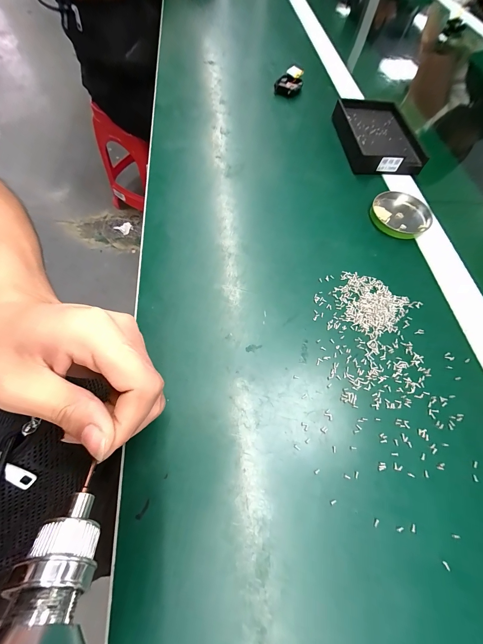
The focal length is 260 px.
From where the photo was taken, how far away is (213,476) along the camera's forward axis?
7.08 inches

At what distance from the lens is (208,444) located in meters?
0.188

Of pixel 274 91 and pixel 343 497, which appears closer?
pixel 343 497

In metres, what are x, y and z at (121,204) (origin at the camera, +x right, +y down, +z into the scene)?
(-0.560, -0.551, 1.206)

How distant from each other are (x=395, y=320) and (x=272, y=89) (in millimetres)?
413

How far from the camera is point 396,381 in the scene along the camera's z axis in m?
0.214

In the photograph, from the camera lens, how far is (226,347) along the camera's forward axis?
221 millimetres

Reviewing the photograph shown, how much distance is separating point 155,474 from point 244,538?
0.070m

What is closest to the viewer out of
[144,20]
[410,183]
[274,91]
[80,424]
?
[80,424]

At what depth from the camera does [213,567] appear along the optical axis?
157 millimetres

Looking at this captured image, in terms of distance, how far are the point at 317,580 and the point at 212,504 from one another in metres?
0.076

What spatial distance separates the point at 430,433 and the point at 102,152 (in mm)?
1340

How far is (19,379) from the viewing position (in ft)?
0.398

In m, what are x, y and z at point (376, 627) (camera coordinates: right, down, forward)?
(0.079, 0.178, 0.150)

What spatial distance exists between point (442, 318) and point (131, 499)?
30.2cm

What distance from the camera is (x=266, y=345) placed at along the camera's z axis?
0.224 meters

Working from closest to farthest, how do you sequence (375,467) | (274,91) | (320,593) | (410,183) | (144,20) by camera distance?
(320,593) → (375,467) → (410,183) → (274,91) → (144,20)

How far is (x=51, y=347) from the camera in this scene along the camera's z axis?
0.394ft

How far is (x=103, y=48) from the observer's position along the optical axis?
64.7cm

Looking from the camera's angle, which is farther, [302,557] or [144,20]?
[144,20]

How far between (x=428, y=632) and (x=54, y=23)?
108.59 inches

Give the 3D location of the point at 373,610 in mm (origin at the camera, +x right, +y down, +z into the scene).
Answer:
(79, 172, 154)
